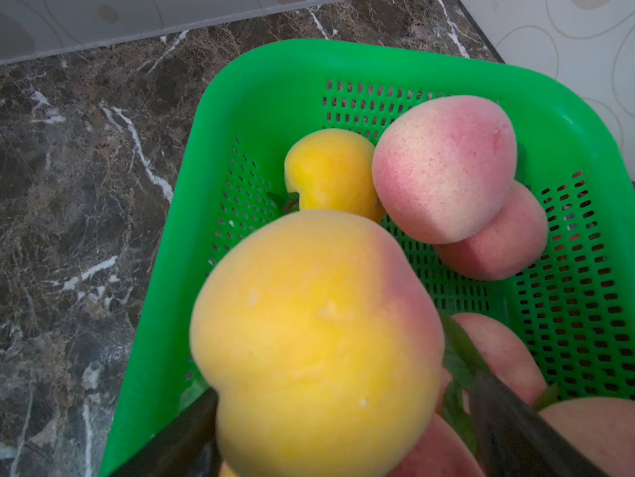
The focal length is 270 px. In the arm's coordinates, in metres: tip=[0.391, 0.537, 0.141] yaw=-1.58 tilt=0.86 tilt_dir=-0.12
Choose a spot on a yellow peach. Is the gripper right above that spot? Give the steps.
Yellow peach: at (319, 340)
Spot straight below the gripper: (357, 388)
Error right in the image ≈ -0.014 m
Error up in the image ≈ 0.013 m
Image right, in the arm's axes = (cos(yaw), sin(yaw)) = (cos(-1.58), sin(-1.58)) = (-0.009, -1.000)
Image up, in the arm's axes = (-sin(yaw), cos(yaw)) = (1.000, -0.009)
Move = error right × image right + error up × image up = -0.014 × (-0.009, -1.000) + 0.013 × (1.000, -0.009) = (0.013, 0.014) m
Target = tip + move = (0.391, 0.537) + (0.013, 0.014) = (0.404, 0.551) m
Length of the move = √(0.013² + 0.014²) = 0.019 m
Lined up (within 0.02 m)? 0.019 < 0.02, so yes
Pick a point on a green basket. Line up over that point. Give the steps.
Green basket: at (589, 307)
Spot straight below the gripper: (357, 388)
Error right in the image ≈ 0.159 m
Error up in the image ≈ 0.038 m
Image right, in the arm's axes = (cos(yaw), sin(yaw)) = (cos(-1.58), sin(-1.58)) = (-0.009, -1.000)
Image up, in the arm's axes = (-sin(yaw), cos(yaw)) = (1.000, -0.009)
Move = error right × image right + error up × image up = 0.159 × (-0.009, -1.000) + 0.038 × (1.000, -0.009) = (0.037, -0.159) m
Target = tip + move = (0.391, 0.537) + (0.037, -0.159) = (0.428, 0.378) m
Length of the move = √(0.037² + (-0.159)²) = 0.163 m
Lined up already (within 0.02 m)? 0.163 ≥ 0.02, so no
